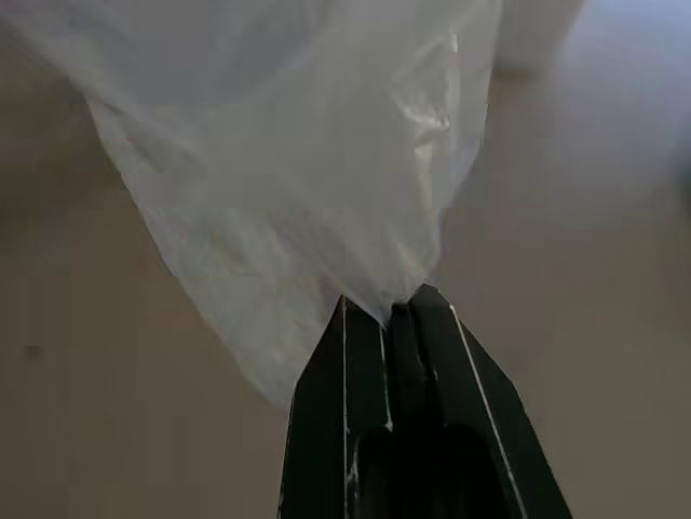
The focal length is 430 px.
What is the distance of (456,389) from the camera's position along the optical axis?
62 mm

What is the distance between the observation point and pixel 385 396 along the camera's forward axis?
0.06 metres

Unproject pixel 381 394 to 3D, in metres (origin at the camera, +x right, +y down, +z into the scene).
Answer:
(0.006, 0.019, 0.061)

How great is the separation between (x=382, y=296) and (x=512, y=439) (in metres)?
0.03

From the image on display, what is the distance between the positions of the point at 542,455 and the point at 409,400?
19 mm

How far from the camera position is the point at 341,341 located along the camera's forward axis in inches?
2.76

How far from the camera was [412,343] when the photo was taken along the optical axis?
2.77 inches

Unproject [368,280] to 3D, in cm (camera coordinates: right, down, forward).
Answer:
(0.5, 0.4, 7.6)

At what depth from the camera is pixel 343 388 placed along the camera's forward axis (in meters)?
0.06

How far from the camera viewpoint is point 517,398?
64 millimetres

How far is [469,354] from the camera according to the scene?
68mm

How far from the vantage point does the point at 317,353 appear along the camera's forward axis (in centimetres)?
7.0
